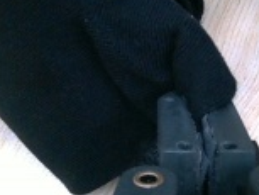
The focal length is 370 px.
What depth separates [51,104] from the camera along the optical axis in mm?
120

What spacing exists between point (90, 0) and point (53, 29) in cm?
1.4

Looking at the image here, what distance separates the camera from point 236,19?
0.16 meters

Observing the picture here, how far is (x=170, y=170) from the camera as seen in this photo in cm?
7.9

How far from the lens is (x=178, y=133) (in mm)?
85

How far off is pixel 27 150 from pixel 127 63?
0.07 metres

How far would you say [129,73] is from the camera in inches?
3.79

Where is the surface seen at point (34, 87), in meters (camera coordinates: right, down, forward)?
(-0.030, -0.003, 0.118)

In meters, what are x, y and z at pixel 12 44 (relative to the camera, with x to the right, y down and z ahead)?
(-0.035, -0.016, 0.113)

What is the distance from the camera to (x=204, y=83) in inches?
3.68

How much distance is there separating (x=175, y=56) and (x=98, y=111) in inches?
1.46

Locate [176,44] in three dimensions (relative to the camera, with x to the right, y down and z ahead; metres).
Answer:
(0.012, -0.014, 0.094)

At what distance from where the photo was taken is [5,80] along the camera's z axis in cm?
11.5

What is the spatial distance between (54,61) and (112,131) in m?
0.03

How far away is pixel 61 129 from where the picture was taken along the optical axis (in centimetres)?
12.3

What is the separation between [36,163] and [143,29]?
0.07m

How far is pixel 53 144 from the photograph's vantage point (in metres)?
0.13
